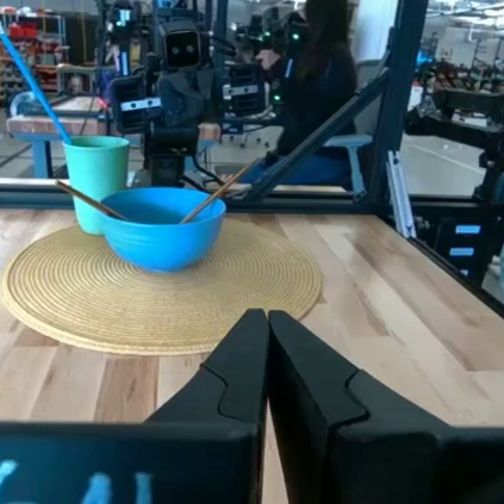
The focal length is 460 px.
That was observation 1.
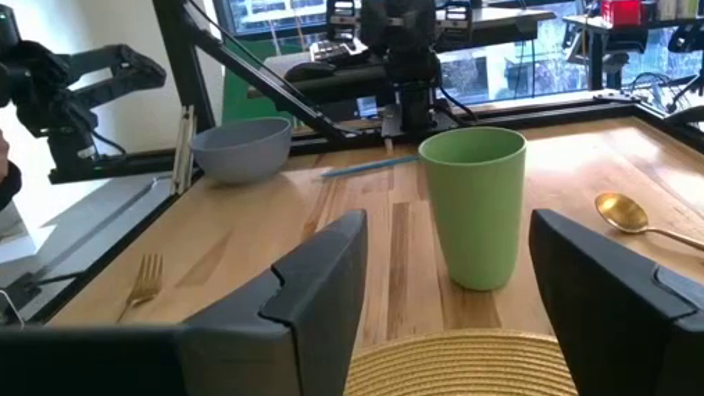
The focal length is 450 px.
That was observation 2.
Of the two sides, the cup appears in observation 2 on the right.
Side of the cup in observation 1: left.
